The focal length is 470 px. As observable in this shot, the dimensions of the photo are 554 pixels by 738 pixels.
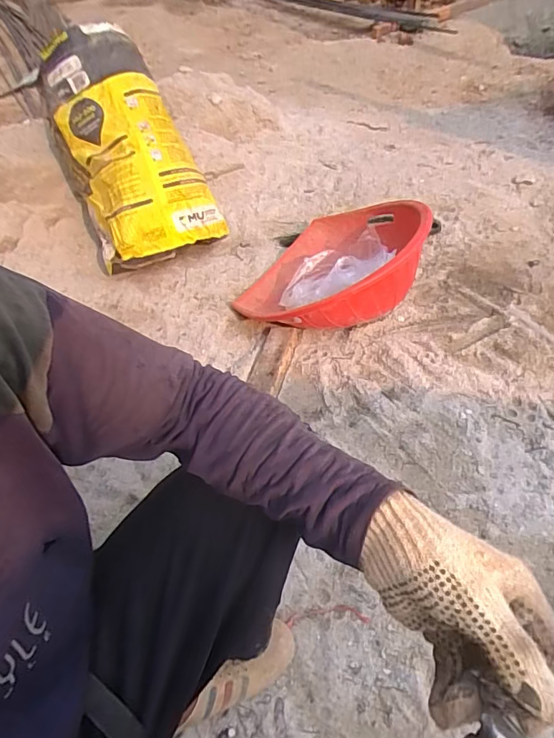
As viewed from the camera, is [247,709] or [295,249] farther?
[295,249]

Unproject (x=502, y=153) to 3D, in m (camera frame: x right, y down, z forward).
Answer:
(0.757, -0.725, 1.589)

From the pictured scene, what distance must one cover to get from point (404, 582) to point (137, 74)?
4.931 ft

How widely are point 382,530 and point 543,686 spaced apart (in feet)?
0.36

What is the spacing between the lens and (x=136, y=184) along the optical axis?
4.131 ft

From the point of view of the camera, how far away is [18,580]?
0.29 m

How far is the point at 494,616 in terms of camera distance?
9.96 inches

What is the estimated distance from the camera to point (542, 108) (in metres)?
1.79

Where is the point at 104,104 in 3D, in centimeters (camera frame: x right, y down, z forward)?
(-47.1, -72.4, 129.3)

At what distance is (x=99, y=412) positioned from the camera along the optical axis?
0.35m

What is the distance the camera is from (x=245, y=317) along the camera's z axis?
3.796 ft

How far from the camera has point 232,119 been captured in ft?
5.86

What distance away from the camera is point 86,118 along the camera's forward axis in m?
1.32

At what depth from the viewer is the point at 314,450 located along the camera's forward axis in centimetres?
35.3

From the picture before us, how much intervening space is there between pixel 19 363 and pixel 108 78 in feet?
4.44

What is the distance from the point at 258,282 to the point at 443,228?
0.51 meters

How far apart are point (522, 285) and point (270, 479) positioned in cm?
94.1

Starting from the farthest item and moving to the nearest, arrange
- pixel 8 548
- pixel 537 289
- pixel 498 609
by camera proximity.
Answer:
pixel 537 289, pixel 8 548, pixel 498 609

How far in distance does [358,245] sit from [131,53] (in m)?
0.91

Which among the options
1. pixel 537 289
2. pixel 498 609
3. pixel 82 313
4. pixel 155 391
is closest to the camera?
pixel 498 609

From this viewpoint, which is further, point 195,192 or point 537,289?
point 195,192

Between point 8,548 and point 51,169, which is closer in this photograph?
point 8,548

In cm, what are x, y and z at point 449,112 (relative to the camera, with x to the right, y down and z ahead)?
(70.3, -104.4, 192.2)
